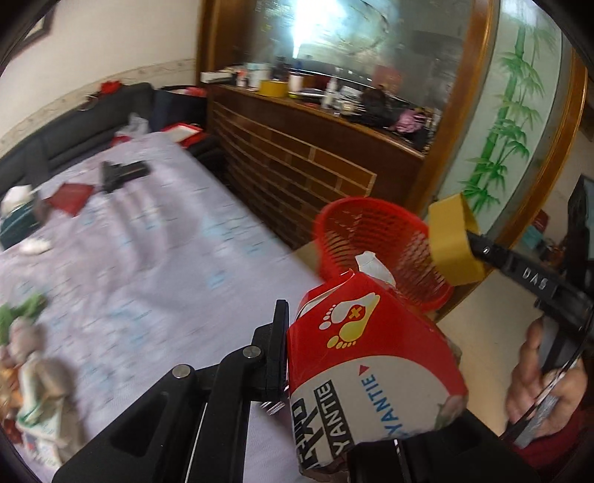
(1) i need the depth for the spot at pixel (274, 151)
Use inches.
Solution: Roughly 29.6 in.
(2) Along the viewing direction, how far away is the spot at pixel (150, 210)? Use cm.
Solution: 31.1 cm, roughly.
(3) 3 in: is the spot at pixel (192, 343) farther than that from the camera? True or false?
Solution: True
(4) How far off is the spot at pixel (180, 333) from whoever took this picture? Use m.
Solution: 0.199 m or so.
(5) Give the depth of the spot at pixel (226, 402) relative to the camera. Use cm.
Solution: It's roughly 5.4 cm from the lens.
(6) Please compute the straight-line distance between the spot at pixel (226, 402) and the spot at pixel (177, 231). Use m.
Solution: That's roughly 0.286 m.
